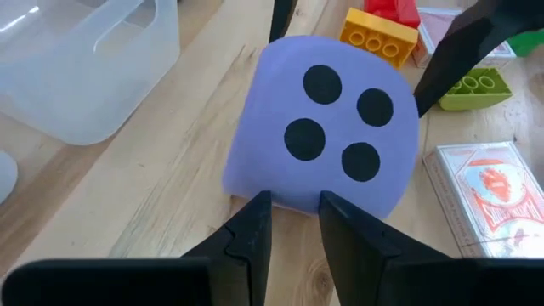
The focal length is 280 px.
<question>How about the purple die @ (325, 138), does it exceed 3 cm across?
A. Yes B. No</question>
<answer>A.</answer>
